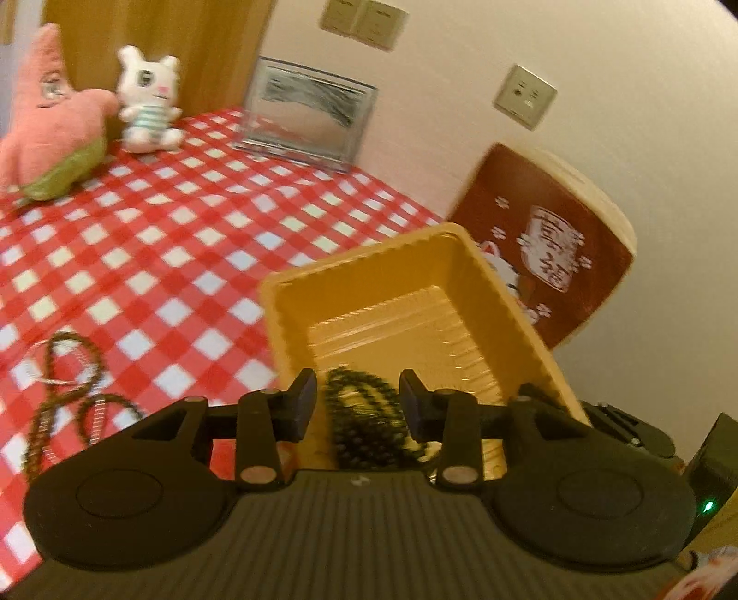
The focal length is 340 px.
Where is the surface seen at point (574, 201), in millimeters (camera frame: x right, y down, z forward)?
(247, -105, 331)

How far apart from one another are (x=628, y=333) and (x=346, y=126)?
706 millimetres

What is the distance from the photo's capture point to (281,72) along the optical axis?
500 mm

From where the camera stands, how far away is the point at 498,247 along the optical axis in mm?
423

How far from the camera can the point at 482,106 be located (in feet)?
1.671

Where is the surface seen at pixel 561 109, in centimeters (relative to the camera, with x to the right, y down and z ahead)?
(33.8, -30.7, 44.4)

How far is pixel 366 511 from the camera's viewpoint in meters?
0.051

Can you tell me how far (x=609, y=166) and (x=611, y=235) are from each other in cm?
25.6

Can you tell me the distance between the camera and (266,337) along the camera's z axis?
0.336 meters

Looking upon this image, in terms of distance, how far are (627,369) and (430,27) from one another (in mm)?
819

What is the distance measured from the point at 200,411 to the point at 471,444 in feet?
0.229

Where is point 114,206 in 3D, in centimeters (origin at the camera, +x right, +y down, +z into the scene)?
(-33.0, -11.6, 36.7)

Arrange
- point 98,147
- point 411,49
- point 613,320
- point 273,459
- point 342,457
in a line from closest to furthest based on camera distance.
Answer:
point 273,459
point 342,457
point 98,147
point 411,49
point 613,320

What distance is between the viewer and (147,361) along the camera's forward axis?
0.267 metres

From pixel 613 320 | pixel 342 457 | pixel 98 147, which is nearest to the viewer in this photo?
pixel 342 457

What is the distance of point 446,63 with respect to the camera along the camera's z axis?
49.5 centimetres

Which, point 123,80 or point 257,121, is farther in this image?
point 257,121

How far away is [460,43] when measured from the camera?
1.520ft

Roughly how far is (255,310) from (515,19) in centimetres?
60.4

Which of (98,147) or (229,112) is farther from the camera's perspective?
(229,112)

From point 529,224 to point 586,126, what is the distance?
0.860ft

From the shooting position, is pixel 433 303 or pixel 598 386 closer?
pixel 433 303

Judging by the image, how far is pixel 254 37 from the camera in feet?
1.902
